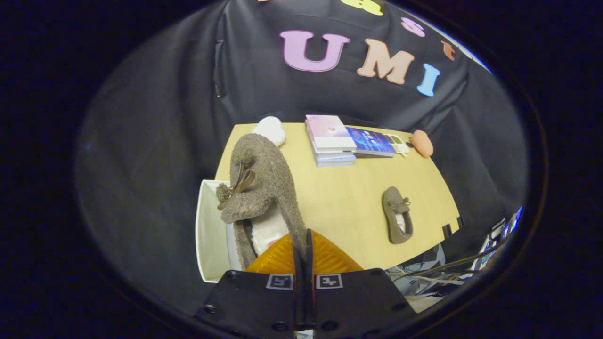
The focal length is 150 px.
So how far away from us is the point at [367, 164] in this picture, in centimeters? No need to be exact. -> About 64 centimeters.
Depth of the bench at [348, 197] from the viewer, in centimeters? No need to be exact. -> About 51 centimeters.
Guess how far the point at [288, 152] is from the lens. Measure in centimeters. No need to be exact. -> About 65 centimeters.
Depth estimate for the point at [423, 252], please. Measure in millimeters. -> About 362 millimeters.
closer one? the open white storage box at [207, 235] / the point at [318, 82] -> The open white storage box at [207, 235].
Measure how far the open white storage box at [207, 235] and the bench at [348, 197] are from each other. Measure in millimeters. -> About 444 millimeters.
